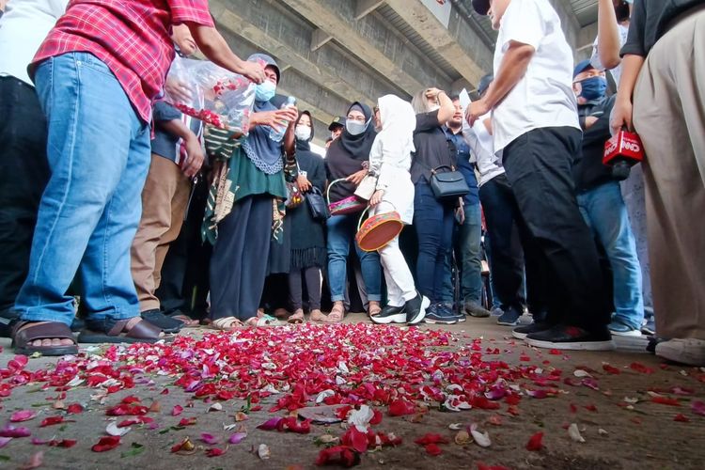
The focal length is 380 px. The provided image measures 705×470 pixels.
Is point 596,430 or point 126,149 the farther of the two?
point 126,149

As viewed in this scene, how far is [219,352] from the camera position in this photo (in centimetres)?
150

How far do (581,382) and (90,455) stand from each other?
1223 mm

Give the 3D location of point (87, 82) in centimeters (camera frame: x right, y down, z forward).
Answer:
(-102, -59, 146)

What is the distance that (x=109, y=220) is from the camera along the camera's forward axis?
67.1 inches

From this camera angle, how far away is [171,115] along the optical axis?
7.29ft

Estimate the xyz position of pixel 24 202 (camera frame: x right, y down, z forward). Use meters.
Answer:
(-1.58, -0.16, 1.81)

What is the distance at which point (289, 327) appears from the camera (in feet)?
8.50

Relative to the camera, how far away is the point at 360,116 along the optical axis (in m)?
3.78

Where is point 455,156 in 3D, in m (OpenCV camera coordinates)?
(0.99, -0.75, 3.62)

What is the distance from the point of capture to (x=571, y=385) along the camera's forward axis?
1.09m

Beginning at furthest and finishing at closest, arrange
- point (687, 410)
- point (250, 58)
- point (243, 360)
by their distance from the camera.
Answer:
point (250, 58) → point (243, 360) → point (687, 410)

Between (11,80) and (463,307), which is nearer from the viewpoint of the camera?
(11,80)

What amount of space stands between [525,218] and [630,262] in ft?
3.71

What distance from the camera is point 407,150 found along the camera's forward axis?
321 centimetres

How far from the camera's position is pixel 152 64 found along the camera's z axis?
5.41 feet

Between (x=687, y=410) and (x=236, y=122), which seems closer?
(x=687, y=410)

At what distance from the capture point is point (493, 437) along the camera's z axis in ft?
2.35

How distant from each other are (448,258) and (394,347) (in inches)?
76.5

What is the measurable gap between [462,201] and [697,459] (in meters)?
3.31

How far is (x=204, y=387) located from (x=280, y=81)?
858 cm

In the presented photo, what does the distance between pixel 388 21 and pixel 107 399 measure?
7807 mm

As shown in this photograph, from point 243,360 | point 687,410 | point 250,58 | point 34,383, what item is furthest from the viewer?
point 250,58
